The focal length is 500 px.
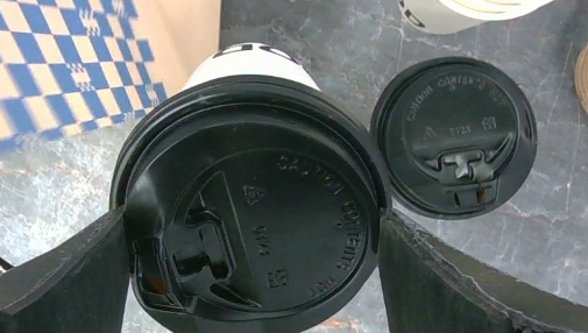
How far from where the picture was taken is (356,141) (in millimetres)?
144

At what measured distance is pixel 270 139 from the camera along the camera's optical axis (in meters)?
0.136

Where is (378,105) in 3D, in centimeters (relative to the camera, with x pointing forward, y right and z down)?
(28.2, 4.7, -3.4)

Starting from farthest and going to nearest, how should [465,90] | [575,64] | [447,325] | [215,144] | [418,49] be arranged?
[418,49] → [575,64] → [465,90] → [215,144] → [447,325]

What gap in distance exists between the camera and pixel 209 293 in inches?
5.96

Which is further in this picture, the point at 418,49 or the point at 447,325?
the point at 418,49

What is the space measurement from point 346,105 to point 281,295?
0.828ft

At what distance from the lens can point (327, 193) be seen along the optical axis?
144mm

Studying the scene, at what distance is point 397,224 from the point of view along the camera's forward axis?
132 mm

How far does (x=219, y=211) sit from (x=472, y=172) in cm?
17.4

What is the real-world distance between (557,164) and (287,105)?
12.73 inches

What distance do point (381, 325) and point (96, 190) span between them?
249 millimetres

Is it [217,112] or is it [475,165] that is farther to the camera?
[475,165]

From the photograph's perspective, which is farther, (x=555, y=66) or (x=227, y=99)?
(x=555, y=66)

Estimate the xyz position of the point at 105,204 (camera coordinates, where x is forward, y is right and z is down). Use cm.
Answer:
(39.2, -15.1, 3.0)

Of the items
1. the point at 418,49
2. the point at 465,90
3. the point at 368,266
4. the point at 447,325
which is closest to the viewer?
the point at 447,325

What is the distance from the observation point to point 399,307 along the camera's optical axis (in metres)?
0.125

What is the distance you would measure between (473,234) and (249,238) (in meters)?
0.291

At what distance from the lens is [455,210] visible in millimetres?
273

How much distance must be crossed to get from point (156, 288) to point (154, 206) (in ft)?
0.087

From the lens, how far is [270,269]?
15.2 centimetres

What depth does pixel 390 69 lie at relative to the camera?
1.270 ft

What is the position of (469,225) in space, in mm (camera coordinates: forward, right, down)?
(394, 134, 45)
